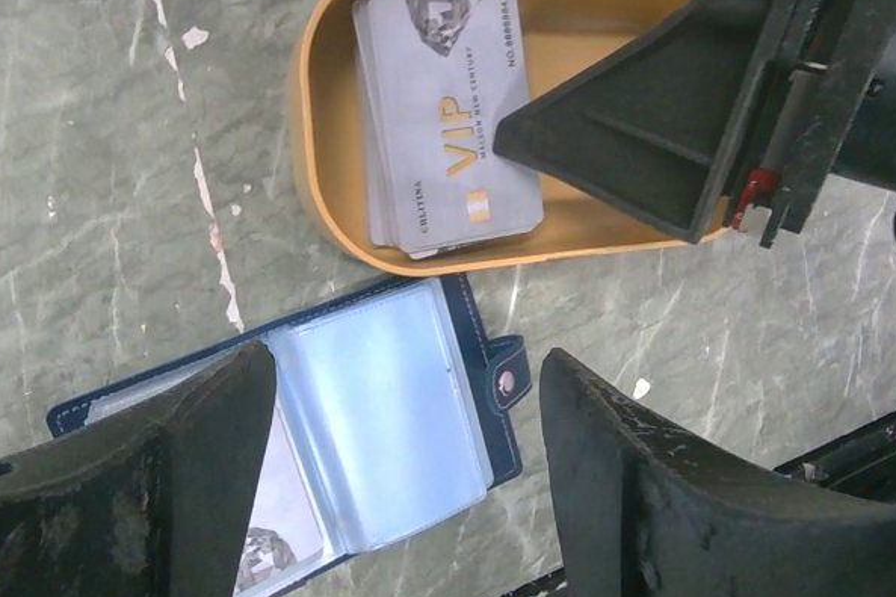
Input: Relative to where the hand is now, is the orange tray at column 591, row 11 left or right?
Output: right
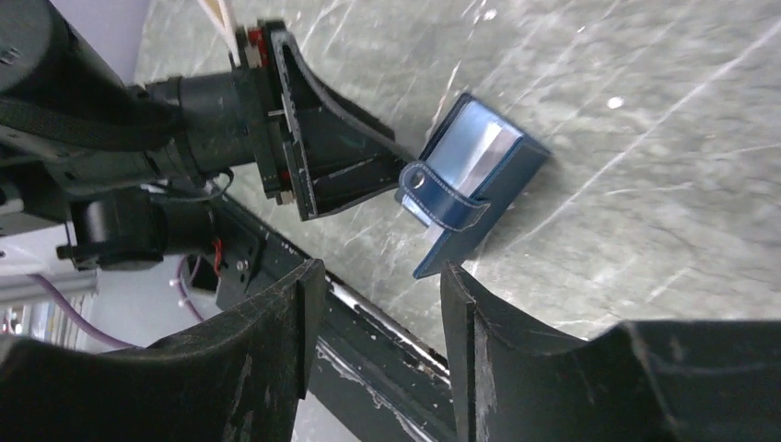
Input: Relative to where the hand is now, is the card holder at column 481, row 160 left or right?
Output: right
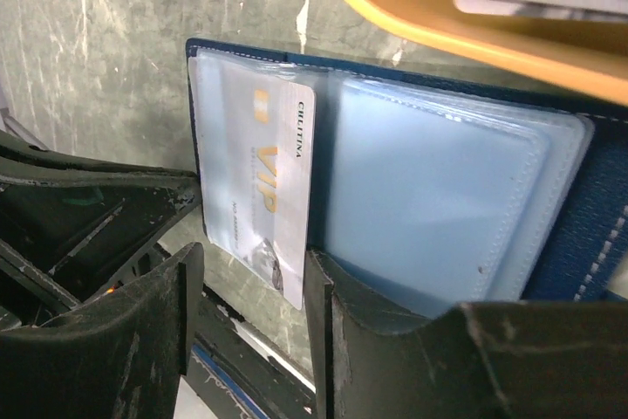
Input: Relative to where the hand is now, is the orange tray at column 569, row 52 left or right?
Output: right
